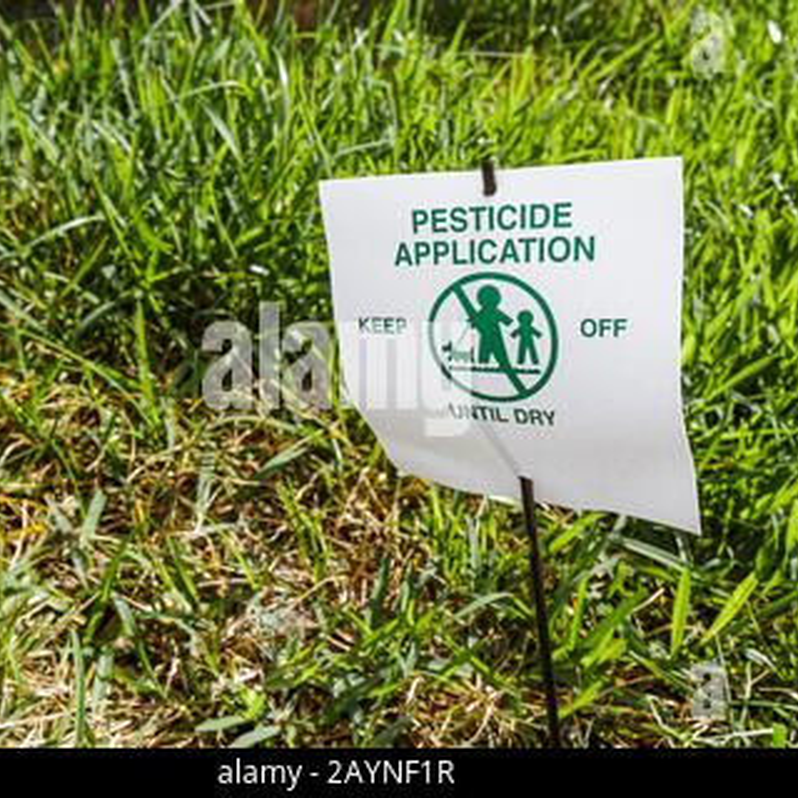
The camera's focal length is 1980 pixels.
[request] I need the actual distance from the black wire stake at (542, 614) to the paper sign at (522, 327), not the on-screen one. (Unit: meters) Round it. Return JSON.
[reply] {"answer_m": 0.11}
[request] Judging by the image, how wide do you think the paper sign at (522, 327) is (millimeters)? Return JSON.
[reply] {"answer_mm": 134}
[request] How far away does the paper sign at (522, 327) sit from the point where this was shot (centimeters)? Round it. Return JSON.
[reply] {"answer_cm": 66}
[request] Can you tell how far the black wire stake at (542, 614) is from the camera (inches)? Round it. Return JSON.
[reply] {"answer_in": 28}
